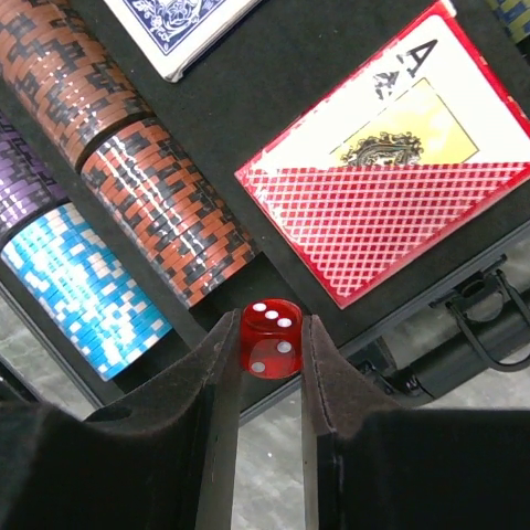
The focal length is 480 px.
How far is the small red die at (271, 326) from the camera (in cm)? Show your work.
Real size ≈ 2.5 cm
Endpoints: (271, 298), (271, 379)
Size in pixels = 379 - 298 = 81 px
Depth = focal length × real size / size in pixels = 480 × 2.5 / 81 = 14.8 cm
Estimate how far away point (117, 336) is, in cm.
19.0
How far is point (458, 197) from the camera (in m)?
0.166
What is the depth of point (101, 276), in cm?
19.1
